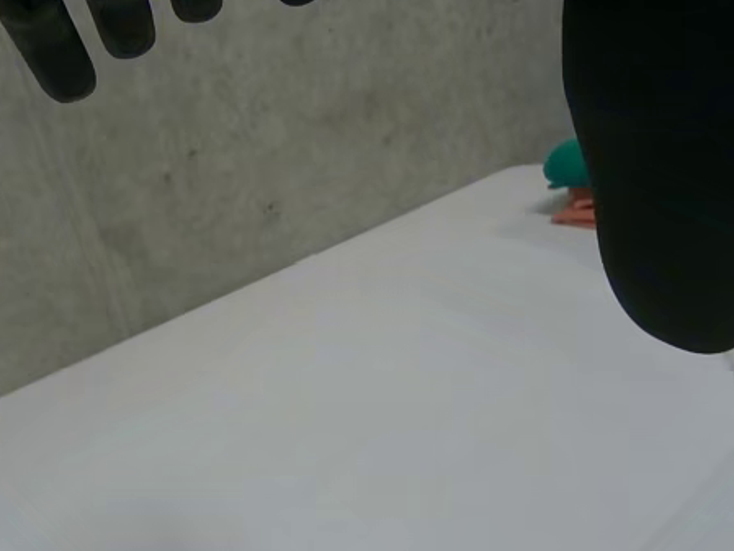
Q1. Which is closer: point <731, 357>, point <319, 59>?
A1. point <731, 357>

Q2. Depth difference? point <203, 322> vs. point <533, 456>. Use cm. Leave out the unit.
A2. 30.8

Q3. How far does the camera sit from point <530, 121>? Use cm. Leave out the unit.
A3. 104.3

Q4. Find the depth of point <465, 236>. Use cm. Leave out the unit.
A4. 75.0

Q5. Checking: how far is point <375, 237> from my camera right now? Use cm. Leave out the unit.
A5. 83.0

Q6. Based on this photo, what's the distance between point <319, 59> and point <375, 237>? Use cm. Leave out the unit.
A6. 23.5

